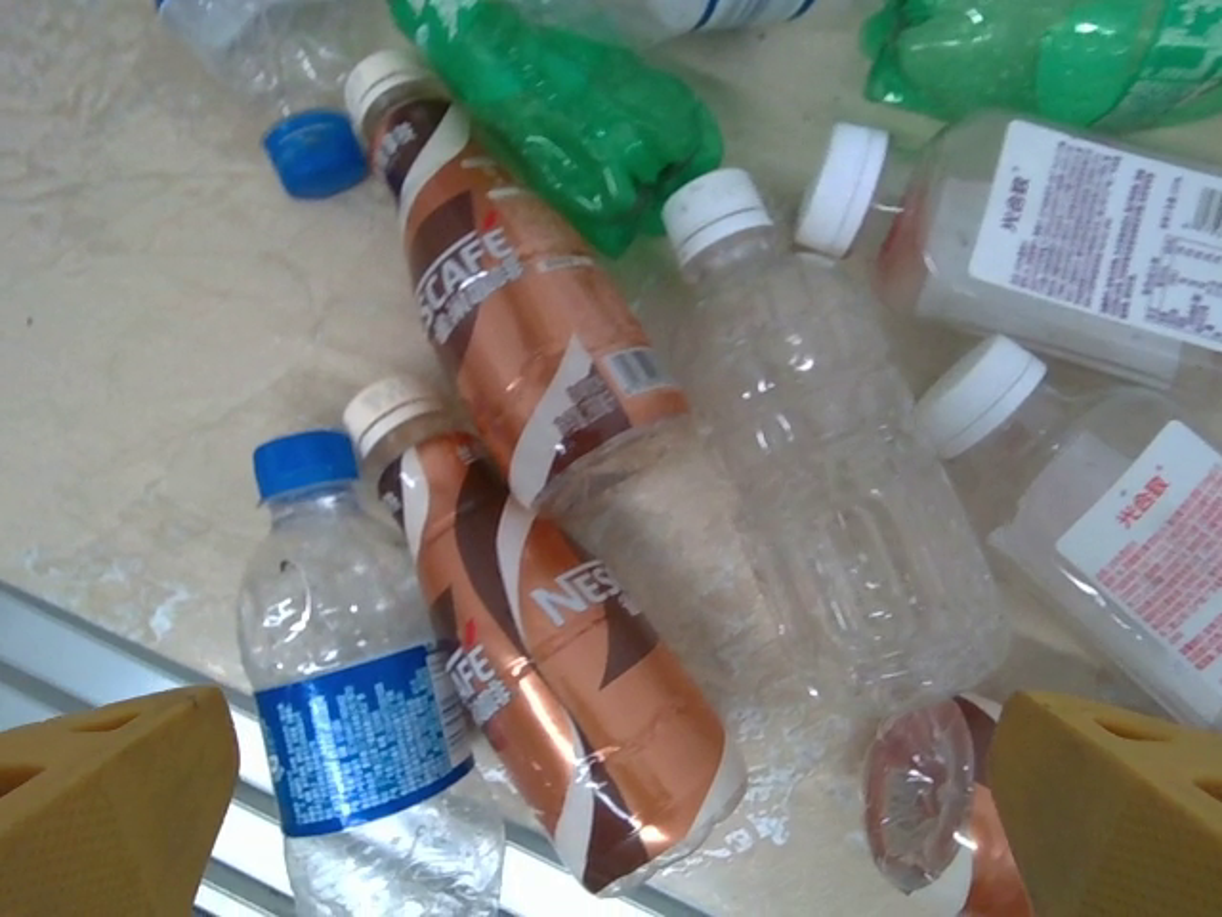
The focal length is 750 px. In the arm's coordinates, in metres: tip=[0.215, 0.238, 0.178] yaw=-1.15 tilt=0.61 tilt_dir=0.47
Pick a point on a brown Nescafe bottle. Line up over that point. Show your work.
Brown Nescafe bottle: at (604, 734)
Going straight down, the gripper lands at: (628, 633)
Gap right in the image ≈ -0.006 m
Gap up in the image ≈ -0.026 m
Image right, in the arm's axes = (cos(yaw), sin(yaw)) = (cos(-1.15), sin(-1.15)) = (0.408, -0.913)
Image up, in the arm's axes = (-sin(yaw), cos(yaw)) = (0.913, 0.408)
Move = gap right × image right + gap up × image up = -0.006 × (0.408, -0.913) + (-0.026) × (0.913, 0.408) = (-0.026, -0.005) m
Goal = tip + move = (0.215, 0.238) + (-0.026, -0.005) = (0.189, 0.233) m
Length of the move = √((-0.026)² + (-0.005)²) = 0.026 m
Lined up already (within 0.02 m)? 0.026 ≥ 0.02, so no
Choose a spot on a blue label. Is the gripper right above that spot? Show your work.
Blue label: at (367, 740)
Going straight down, the gripper lands at: (628, 633)
Gap right in the image ≈ -0.071 m
Gap up in the image ≈ -0.029 m
Image right, in the arm's axes = (cos(yaw), sin(yaw)) = (cos(-1.15), sin(-1.15)) = (0.408, -0.913)
Image up, in the arm's axes = (-sin(yaw), cos(yaw)) = (0.913, 0.408)
Move = gap right × image right + gap up × image up = -0.071 × (0.408, -0.913) + (-0.029) × (0.913, 0.408) = (-0.055, 0.053) m
Goal = tip + move = (0.215, 0.238) + (-0.055, 0.053) = (0.160, 0.291) m
Length of the move = √((-0.055)² + 0.053²) = 0.076 m
Lined up (within 0.02 m)? 0.076 ≥ 0.02, so no
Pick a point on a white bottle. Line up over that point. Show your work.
White bottle: at (1093, 491)
Going straight down, the gripper lands at: (628, 633)
Gap right in the image ≈ 0.131 m
Gap up in the image ≈ 0.039 m
Image right, in the arm's axes = (cos(yaw), sin(yaw)) = (cos(-1.15), sin(-1.15)) = (0.408, -0.913)
Image up, in the arm's axes = (-sin(yaw), cos(yaw)) = (0.913, 0.408)
Move = gap right × image right + gap up × image up = 0.131 × (0.408, -0.913) + 0.039 × (0.913, 0.408) = (0.089, -0.104) m
Goal = tip + move = (0.215, 0.238) + (0.089, -0.104) = (0.304, 0.134) m
Length of the move = √(0.089² + (-0.104)²) = 0.137 m
Lined up already (within 0.02 m)? 0.137 ≥ 0.02, so no
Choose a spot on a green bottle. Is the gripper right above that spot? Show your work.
Green bottle: at (604, 132)
Going straight down, the gripper lands at: (628, 633)
Gap right in the image ≈ -0.007 m
Gap up in the image ≈ 0.147 m
Image right, in the arm's axes = (cos(yaw), sin(yaw)) = (cos(-1.15), sin(-1.15)) = (0.408, -0.913)
Image up, in the arm's axes = (-sin(yaw), cos(yaw)) = (0.913, 0.408)
Move = gap right × image right + gap up × image up = -0.007 × (0.408, -0.913) + 0.147 × (0.913, 0.408) = (0.131, 0.066) m
Goal = tip + move = (0.215, 0.238) + (0.131, 0.066) = (0.346, 0.304) m
Length of the move = √(0.131² + 0.066²) = 0.147 m
Lined up (within 0.02 m)? 0.147 ≥ 0.02, so no
